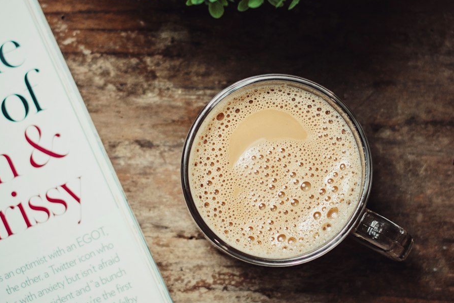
required jaw opening for the clear glass mug with coffee at x=282, y=175	8.5cm
width across the glass mug at x=358, y=215	8.0cm
the glass mug at x=358, y=215 observed depth	29.7cm
the clear glass mug with coffee at x=282, y=175 depth	30.3cm
